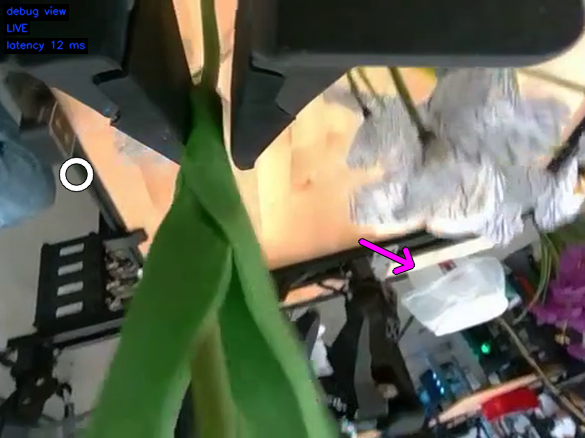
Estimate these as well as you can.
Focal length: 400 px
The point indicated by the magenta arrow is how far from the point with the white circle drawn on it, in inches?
28.5
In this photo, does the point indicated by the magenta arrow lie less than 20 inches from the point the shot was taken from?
no
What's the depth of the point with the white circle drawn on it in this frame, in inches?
16.8
